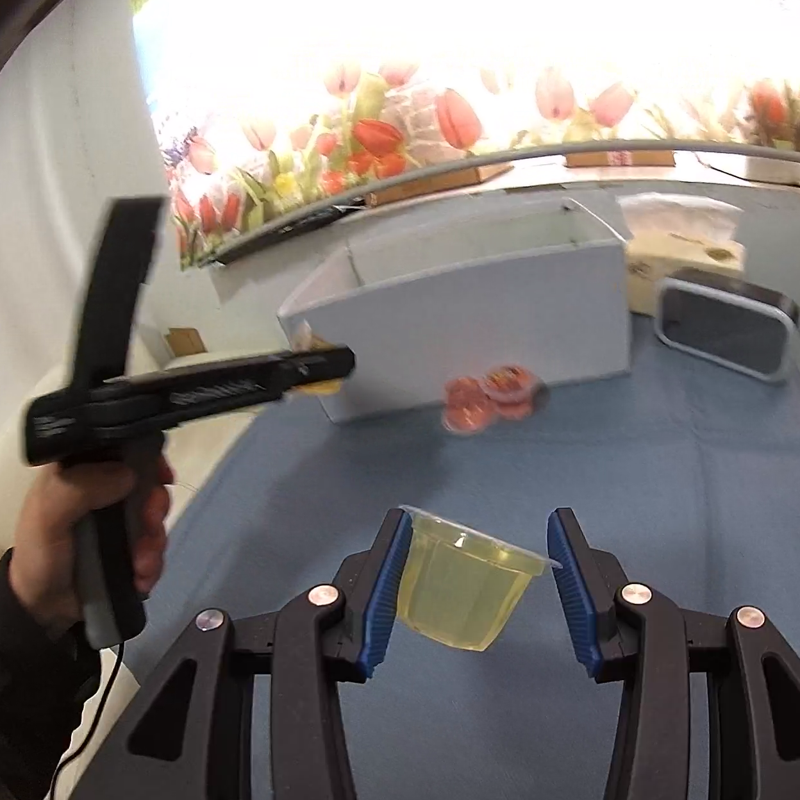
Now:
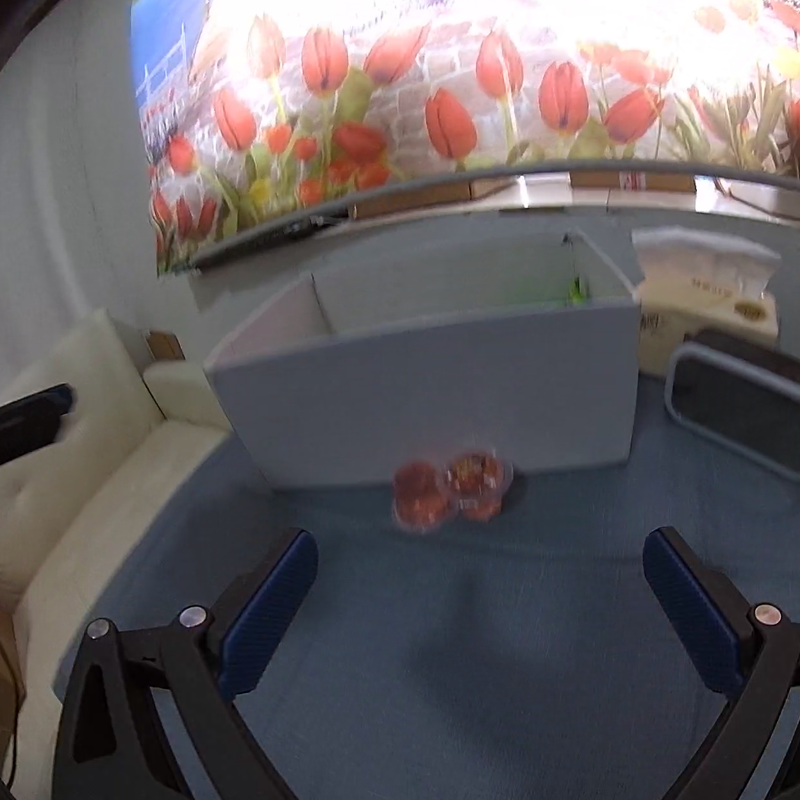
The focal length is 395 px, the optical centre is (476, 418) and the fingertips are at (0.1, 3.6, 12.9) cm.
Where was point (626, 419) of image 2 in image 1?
[623, 336]
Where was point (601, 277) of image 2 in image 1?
[594, 232]
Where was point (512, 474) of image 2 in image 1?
[537, 383]
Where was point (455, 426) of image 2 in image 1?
[490, 346]
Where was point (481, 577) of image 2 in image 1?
[523, 460]
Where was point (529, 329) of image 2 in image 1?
[542, 266]
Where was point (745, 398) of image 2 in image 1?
[717, 317]
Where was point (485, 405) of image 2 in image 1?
[512, 327]
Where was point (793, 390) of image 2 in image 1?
[754, 305]
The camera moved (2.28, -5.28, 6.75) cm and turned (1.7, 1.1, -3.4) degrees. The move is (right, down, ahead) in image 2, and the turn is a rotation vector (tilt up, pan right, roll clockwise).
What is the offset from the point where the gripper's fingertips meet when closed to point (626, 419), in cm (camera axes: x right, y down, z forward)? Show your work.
Same point in image 1: (623, 336)
Lens distortion: too large to triangulate
Depth ≈ 24.2 cm
Right of the camera ≈ 9.7 cm
Down from the camera ≈ 0.1 cm
From the fingertips = (right, down, depth) - fingertips = (9.7, 0.1, 24.2) - (0.1, 3.6, 12.9) = (9.6, -3.5, 11.3) cm
Between the fingers? no
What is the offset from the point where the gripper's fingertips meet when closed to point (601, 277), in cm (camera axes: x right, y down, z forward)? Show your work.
Same point in image 1: (594, 232)
Lens distortion: too large to triangulate
Depth ≈ 26.9 cm
Right of the camera ≈ 9.3 cm
Down from the camera ≈ -10.5 cm
From the fingertips = (right, down, depth) - fingertips = (9.3, -10.5, 26.9) - (0.1, 3.6, 12.9) = (9.2, -14.1, 14.0) cm
Between the fingers? no
